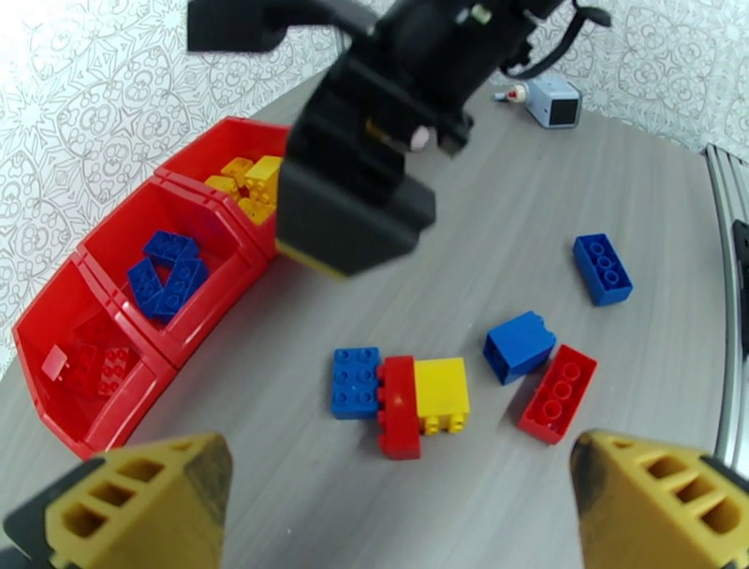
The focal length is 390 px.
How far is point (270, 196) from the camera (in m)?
0.378
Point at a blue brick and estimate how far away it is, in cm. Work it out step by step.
Position in the image: (355, 364)
Edges: (332, 382), (377, 383)
Apparent span = sqrt((377 - 332)^2 + (383 - 382)^2) = 45 px
Actual span ≈ 3.1 cm
Depth = focal length * actual span / apparent span = 390 * 3.1 / 45 = 26.9 cm
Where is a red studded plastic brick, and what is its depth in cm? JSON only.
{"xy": [547, 417], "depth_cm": 22.3}
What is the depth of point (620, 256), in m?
0.325
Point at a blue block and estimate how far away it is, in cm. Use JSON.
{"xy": [604, 275], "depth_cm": 29.2}
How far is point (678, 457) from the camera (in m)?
0.063
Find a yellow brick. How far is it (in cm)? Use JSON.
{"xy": [443, 405], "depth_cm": 22.8}
